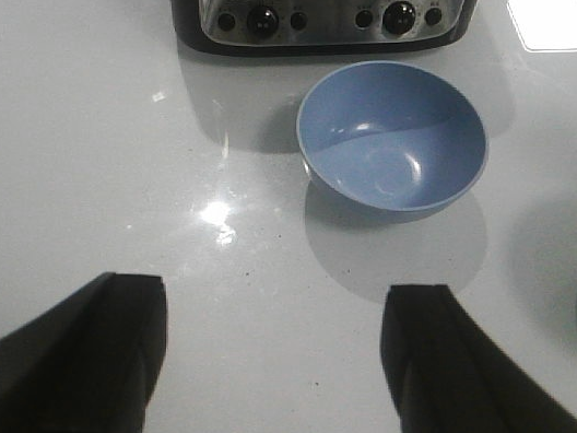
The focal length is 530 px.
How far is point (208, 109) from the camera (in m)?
0.460
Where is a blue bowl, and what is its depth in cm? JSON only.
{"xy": [392, 139], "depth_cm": 43.7}
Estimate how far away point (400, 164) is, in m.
0.427
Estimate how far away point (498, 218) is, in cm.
41.0
